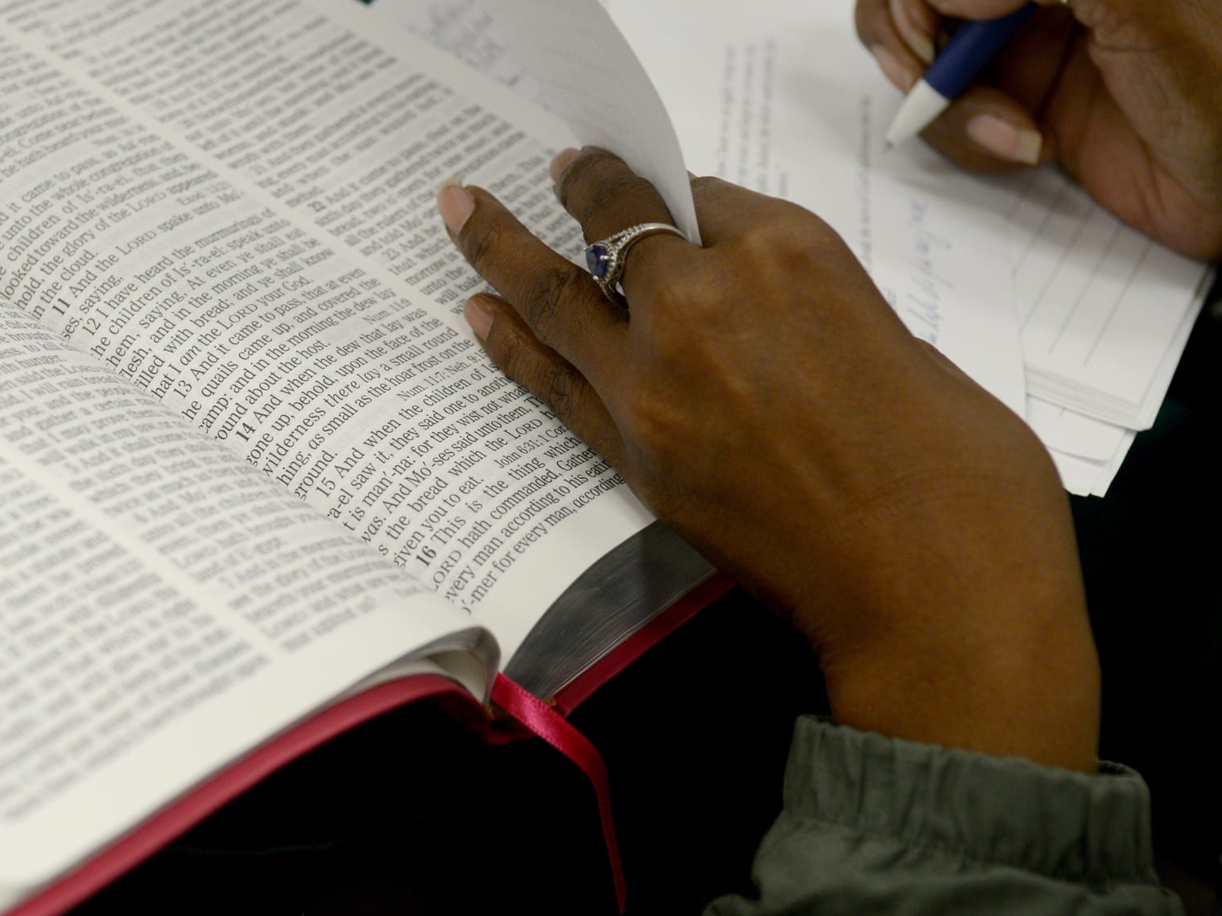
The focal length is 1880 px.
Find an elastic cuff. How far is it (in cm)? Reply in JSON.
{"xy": [971, 804], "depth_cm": 42.4}
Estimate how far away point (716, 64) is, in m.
0.627
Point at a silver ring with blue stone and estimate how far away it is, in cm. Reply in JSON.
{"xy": [615, 256], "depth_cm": 47.8}
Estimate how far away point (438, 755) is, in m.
0.486
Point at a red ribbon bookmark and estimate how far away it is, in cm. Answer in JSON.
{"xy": [569, 749], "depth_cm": 45.4}
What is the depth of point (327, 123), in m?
0.565
